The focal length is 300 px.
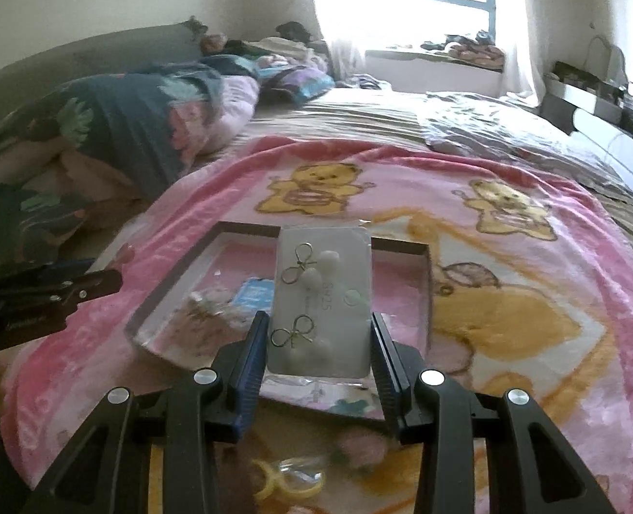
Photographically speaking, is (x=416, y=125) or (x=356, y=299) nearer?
(x=356, y=299)

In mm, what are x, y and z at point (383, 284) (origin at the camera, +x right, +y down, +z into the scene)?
(81, 33, 353)

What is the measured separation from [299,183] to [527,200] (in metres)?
0.472

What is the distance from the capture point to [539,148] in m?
0.680

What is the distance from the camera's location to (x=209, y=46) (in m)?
1.571

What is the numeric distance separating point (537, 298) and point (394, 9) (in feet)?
9.807

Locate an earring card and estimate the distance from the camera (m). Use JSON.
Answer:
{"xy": [323, 307], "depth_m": 0.115}

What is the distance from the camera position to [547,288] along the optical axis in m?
0.317

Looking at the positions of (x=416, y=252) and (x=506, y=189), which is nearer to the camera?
(x=416, y=252)

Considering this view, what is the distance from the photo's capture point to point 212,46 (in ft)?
5.176

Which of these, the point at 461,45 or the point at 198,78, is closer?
the point at 198,78

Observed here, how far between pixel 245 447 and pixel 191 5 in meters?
2.602

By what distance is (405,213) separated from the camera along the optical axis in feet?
1.554

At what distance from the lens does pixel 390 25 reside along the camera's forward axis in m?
2.143

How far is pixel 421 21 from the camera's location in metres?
2.043

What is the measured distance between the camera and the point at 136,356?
11.16 inches

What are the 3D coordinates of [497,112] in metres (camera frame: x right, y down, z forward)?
(0.874, -0.688, 1.116)

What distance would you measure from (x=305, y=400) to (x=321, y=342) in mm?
168
